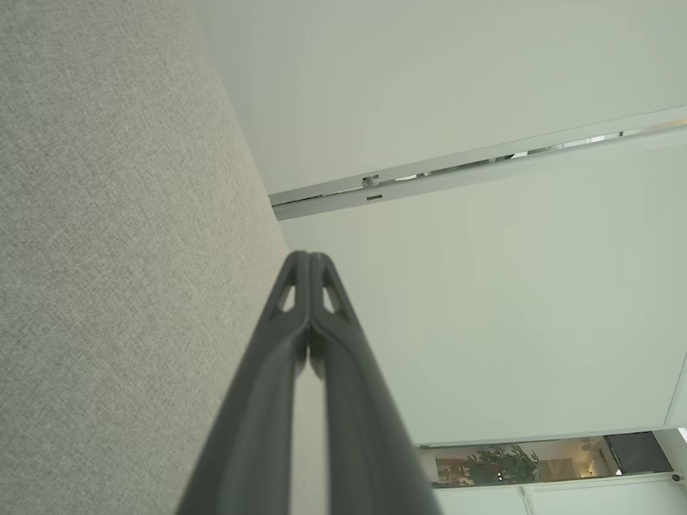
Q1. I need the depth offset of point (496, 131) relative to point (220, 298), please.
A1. Roughly 0.482 metres

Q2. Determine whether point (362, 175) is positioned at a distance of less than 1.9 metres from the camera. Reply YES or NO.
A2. YES

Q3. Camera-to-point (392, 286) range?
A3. Roughly 1.017 metres

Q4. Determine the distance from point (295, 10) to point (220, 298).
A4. Roughly 0.599 metres

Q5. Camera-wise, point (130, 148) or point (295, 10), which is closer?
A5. Point (130, 148)

